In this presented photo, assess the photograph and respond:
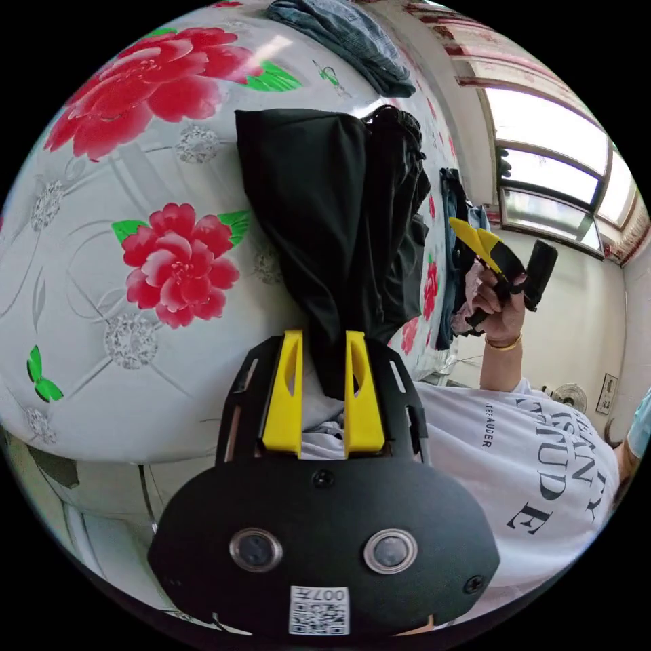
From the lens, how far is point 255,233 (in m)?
0.11

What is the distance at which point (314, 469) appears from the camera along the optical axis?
48 millimetres

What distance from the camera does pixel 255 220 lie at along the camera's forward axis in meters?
0.11

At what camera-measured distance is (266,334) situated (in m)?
0.14

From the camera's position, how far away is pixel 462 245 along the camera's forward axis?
623mm
